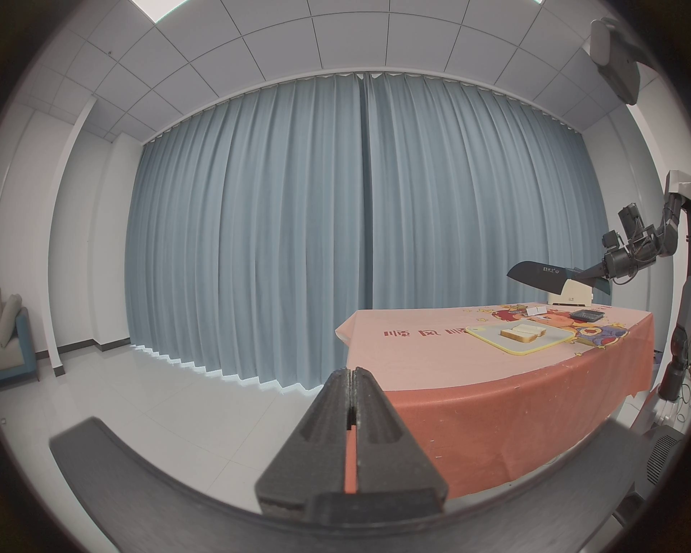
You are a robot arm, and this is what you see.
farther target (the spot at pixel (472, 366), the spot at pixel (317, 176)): spot at pixel (317, 176)
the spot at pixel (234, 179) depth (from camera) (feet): 4.4
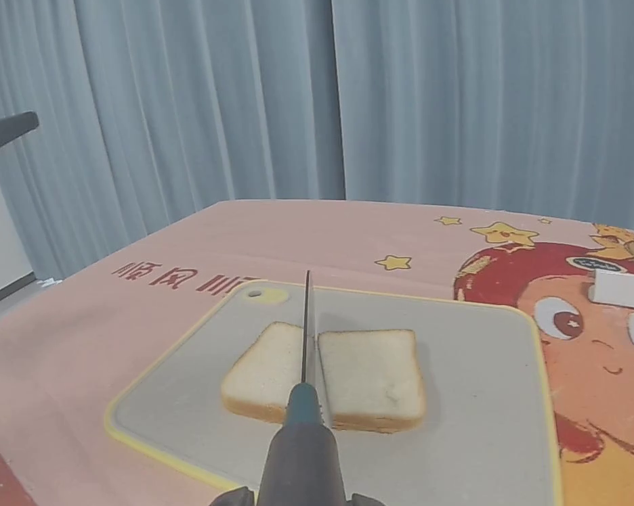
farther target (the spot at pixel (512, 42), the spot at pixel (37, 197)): spot at pixel (37, 197)
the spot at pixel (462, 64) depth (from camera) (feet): 2.9
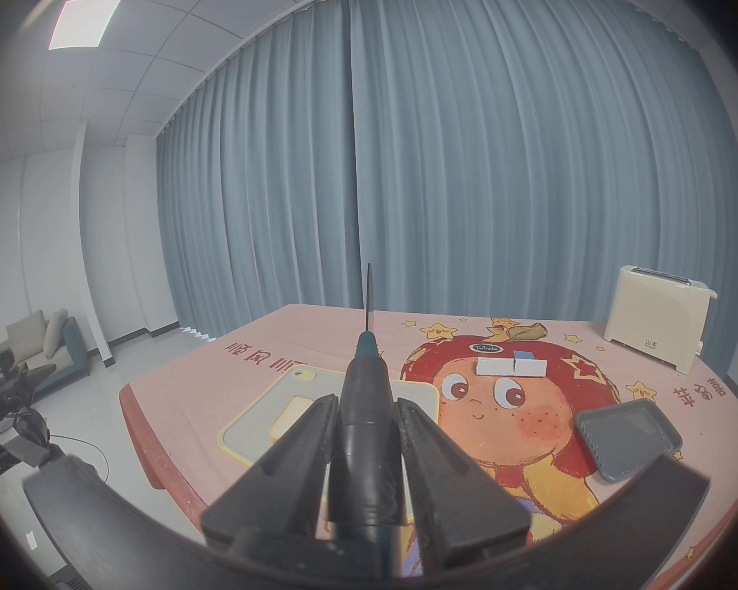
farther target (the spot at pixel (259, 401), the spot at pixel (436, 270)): spot at pixel (436, 270)
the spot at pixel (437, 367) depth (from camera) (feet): 1.1
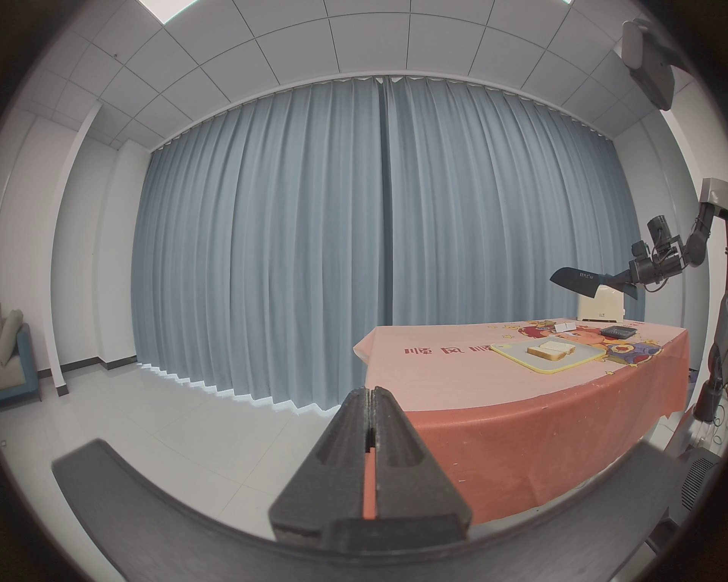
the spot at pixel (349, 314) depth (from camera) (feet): 4.1
